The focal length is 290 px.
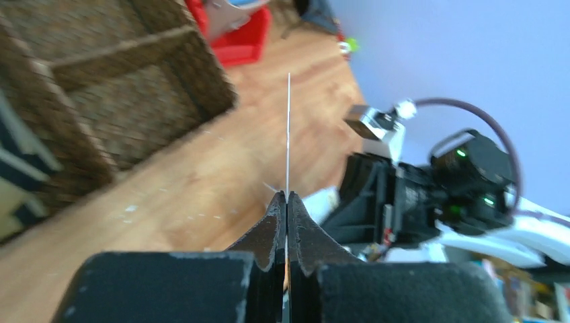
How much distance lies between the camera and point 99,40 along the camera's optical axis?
30.2 cm

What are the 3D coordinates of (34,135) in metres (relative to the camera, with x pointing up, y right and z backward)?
(0.025, -0.222, -0.249)

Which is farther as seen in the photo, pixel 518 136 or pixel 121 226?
pixel 518 136

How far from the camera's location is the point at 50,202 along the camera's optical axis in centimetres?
24.9

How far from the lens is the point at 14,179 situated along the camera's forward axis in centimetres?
23.5

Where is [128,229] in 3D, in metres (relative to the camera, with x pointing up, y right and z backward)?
(-0.065, -0.162, -0.288)

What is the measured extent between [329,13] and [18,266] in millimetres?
678

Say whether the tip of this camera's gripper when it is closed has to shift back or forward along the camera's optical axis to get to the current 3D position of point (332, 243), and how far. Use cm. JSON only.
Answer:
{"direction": "back", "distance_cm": 6.5}

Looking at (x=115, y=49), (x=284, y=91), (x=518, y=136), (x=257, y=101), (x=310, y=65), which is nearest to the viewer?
(x=115, y=49)

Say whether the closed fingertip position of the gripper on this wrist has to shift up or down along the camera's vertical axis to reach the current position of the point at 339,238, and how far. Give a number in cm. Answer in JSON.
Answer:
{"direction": "down", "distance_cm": 6.7}

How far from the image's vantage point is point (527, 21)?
53.0 cm

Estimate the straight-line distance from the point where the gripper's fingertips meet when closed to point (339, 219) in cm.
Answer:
19.1

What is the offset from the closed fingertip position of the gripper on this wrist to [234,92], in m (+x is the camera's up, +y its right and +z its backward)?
(0.097, -0.060, -0.171)

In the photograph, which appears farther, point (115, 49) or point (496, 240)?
point (496, 240)

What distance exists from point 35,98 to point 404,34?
67.0 cm

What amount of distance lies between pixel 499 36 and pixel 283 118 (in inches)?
18.11

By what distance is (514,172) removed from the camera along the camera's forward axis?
1.032 ft

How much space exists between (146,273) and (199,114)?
0.35m

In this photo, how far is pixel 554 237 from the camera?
0.41 m

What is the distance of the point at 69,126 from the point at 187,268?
25.5 centimetres

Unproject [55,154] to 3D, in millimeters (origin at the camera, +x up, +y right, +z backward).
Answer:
(9, -211, -258)

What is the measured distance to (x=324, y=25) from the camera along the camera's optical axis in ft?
1.92

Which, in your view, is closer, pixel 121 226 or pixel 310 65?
pixel 121 226

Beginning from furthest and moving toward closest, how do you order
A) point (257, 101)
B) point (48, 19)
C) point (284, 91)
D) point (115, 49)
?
point (284, 91)
point (257, 101)
point (48, 19)
point (115, 49)

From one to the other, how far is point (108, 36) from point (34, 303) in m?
0.26

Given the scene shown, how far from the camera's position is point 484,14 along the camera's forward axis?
0.56 m

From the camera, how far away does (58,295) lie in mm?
241
